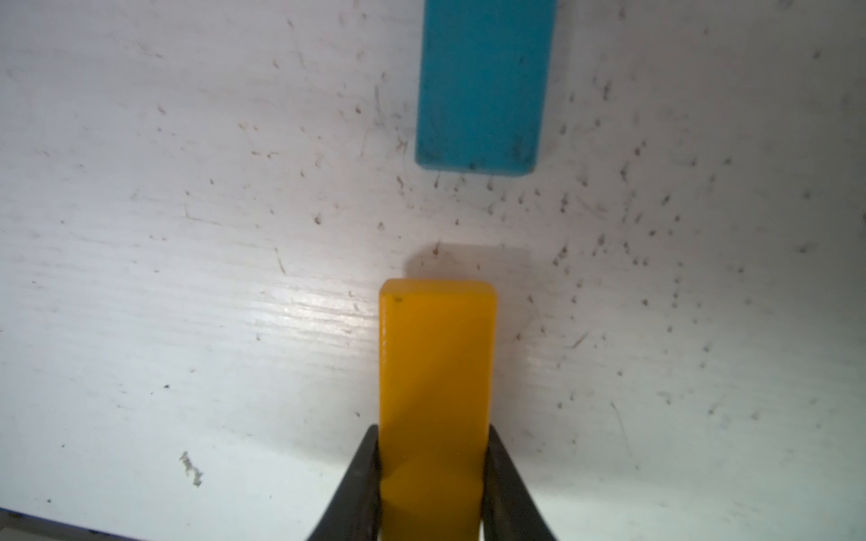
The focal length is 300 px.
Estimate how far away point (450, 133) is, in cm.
7.2
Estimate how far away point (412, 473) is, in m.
0.08
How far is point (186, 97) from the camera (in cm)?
8.7
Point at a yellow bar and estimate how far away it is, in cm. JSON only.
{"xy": [437, 316], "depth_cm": 7.2}
